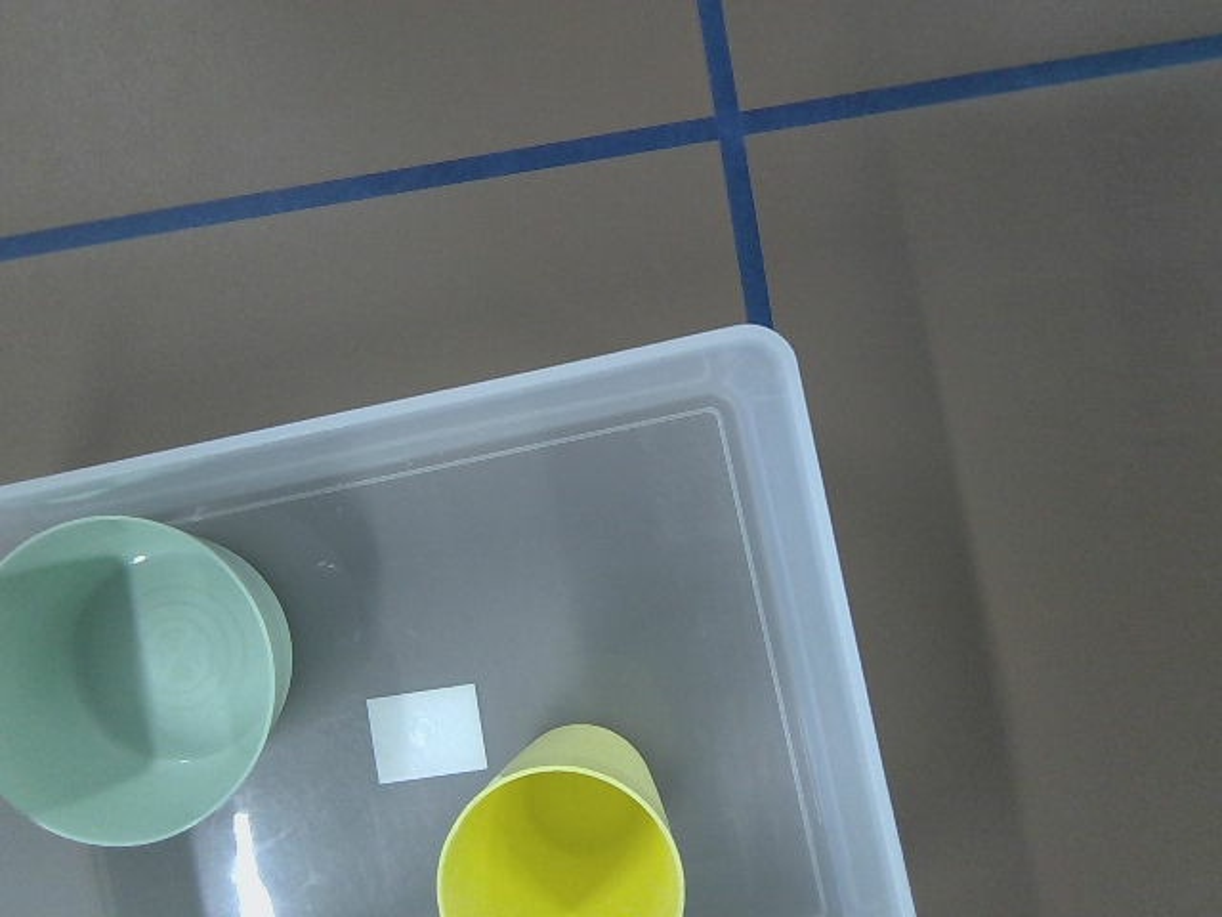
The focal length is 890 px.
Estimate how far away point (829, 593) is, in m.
0.259
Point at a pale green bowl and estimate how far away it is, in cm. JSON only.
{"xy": [146, 650], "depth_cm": 35.9}
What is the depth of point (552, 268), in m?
0.359
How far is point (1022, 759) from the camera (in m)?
0.349
